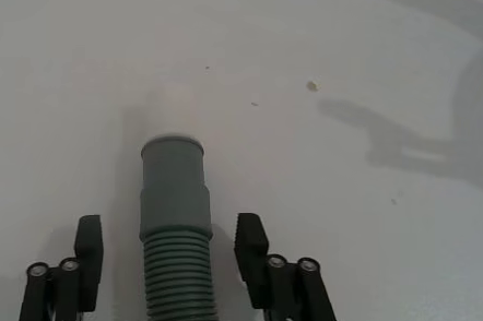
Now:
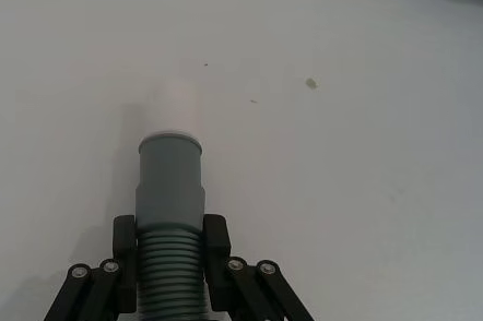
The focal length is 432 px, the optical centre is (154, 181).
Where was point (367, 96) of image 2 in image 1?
[369, 99]
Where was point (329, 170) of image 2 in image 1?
[330, 173]
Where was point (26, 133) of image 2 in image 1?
[30, 136]
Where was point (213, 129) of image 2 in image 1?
[215, 131]
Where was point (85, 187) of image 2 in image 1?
[88, 189]
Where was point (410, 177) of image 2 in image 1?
[411, 179]
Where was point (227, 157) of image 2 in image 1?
[229, 160]
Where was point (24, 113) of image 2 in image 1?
[28, 115]
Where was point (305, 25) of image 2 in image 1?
[306, 28]
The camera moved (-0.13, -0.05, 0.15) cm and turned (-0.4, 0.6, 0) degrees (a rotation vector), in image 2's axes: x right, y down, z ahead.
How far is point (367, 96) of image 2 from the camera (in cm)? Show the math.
In image 1: (369, 99)
Lens distortion: small
Corrected for the turn = (369, 99) rotated by (0.4, -0.6, 0) degrees = (364, 96)
Disparity in x = 364 - 367 = -3 px, too small to triangulate
Depth ≈ 21.3 cm
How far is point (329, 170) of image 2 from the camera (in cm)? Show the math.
In image 1: (330, 173)
Lens distortion: small
Corrected for the turn = (330, 173) rotated by (0.4, -0.6, 0) degrees = (325, 170)
Disparity in x = 325 - 329 = -4 px, too small to triangulate
Depth ≈ 19.4 cm
